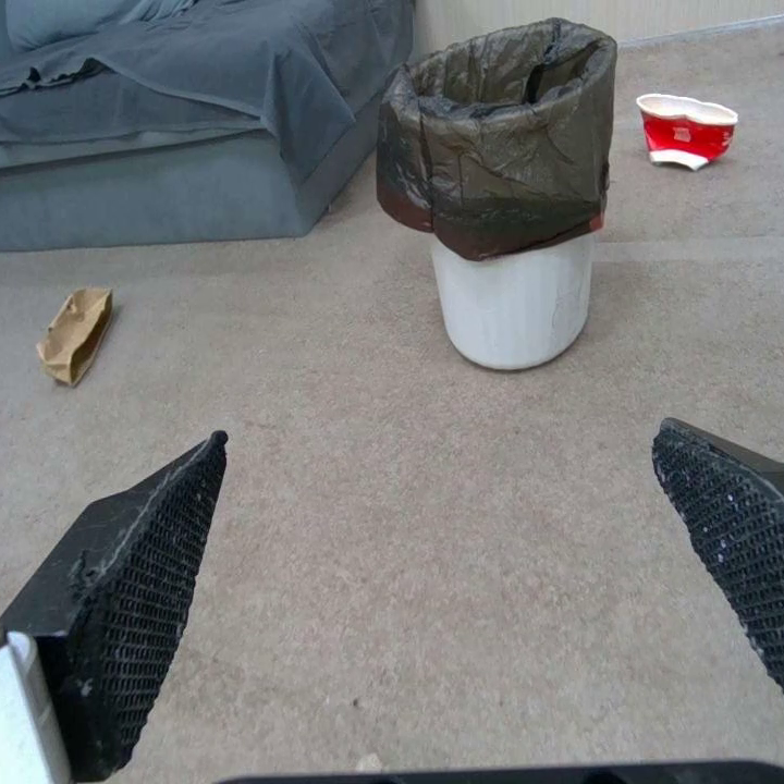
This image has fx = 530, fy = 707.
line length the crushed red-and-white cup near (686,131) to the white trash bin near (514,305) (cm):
54
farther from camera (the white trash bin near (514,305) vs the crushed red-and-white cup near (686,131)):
crushed red-and-white cup
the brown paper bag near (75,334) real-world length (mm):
191
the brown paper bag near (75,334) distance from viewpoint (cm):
100
